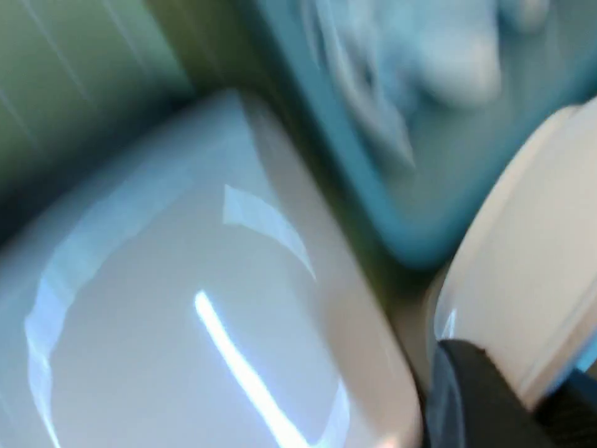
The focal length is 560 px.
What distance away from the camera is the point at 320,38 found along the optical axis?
28.4cm

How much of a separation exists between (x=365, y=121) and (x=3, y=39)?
18.3 cm

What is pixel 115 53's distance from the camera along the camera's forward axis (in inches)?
11.37

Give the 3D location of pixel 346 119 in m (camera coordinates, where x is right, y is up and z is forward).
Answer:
(0.024, 0.054, 0.293)

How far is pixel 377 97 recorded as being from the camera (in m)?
0.304

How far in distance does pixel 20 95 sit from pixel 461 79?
0.761 ft

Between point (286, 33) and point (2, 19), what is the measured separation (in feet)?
0.448

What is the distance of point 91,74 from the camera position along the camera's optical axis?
28.7 cm

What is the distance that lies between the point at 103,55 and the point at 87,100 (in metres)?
0.025

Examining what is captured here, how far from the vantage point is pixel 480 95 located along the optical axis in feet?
1.052

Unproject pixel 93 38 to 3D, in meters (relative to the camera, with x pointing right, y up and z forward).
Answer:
(-0.103, 0.093, 0.283)

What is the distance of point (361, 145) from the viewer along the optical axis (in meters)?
0.297

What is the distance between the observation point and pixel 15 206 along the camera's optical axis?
11.28 inches

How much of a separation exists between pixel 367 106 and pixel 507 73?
8.8cm

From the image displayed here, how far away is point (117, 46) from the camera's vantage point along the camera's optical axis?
28.8 centimetres

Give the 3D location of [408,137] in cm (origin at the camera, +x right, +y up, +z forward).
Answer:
(6.0, 4.7, 30.9)

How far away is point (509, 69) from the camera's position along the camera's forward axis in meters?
0.325

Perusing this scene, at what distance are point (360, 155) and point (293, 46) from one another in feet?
0.212
